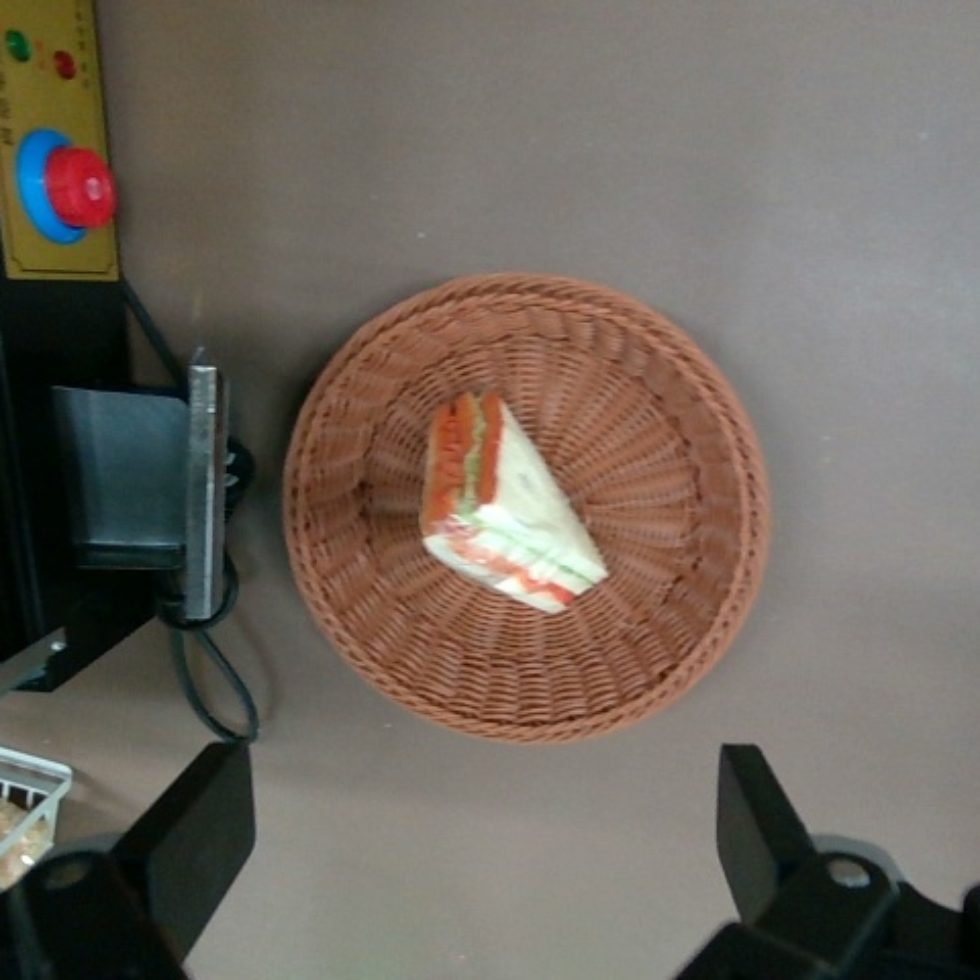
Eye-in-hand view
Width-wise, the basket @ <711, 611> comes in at 29.2 cm.
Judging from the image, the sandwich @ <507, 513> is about 14.4 cm long.
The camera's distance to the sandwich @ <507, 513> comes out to 39.8 cm.
